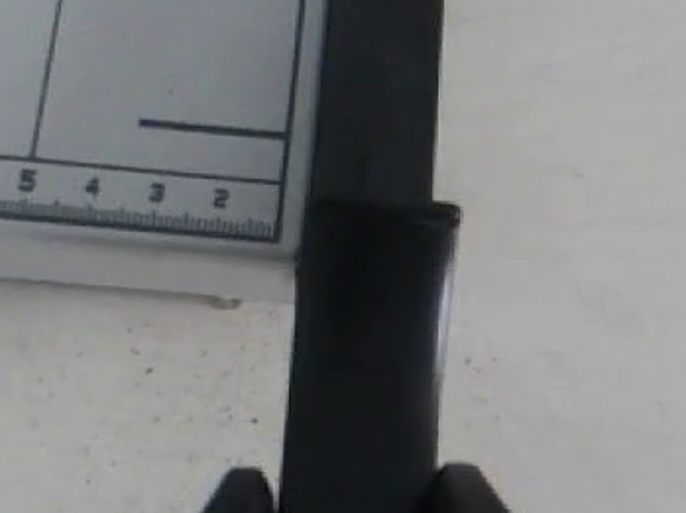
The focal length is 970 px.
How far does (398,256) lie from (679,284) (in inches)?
3.68

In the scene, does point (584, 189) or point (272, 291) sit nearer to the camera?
point (272, 291)

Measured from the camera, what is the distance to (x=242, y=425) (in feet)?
0.58

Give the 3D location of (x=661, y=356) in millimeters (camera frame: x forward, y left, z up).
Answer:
(182, -60, -19)

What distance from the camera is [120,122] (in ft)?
0.50

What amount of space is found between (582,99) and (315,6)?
2.51 inches

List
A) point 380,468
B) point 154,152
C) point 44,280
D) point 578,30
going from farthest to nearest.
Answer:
point 578,30
point 44,280
point 154,152
point 380,468

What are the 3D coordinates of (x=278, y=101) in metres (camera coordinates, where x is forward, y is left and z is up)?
(0.156, 0.010, 0.025)

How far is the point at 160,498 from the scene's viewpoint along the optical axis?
6.83 inches

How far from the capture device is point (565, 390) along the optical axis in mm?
180

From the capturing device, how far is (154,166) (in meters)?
0.15

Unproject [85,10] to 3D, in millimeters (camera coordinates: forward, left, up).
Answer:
(159, 42, 40)

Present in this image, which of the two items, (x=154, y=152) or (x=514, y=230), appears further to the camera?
(x=514, y=230)

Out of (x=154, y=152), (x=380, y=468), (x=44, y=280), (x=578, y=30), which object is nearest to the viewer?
(x=380, y=468)

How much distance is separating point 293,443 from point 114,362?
8.0cm

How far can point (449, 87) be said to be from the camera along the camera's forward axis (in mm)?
196

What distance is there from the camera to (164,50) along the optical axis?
0.16 meters

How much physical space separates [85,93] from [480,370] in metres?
0.09

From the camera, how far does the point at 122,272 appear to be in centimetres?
16.5

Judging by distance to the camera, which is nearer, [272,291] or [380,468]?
[380,468]

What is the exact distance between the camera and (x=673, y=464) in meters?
0.18

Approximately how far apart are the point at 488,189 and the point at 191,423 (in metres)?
0.07

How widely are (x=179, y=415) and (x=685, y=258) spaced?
0.330 feet
